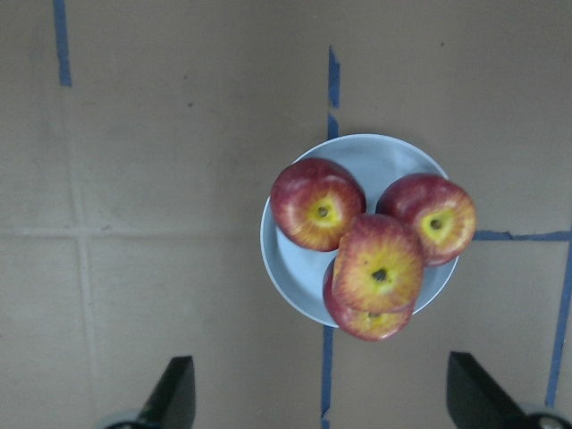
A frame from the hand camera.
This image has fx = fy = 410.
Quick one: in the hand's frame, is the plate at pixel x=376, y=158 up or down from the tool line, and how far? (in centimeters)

8.8 up

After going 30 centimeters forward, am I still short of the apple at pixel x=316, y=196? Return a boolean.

false

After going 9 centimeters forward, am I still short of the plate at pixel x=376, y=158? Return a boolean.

true

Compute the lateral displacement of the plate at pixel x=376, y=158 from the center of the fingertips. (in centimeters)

6.6 right

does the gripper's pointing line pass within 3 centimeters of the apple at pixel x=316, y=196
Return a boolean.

false

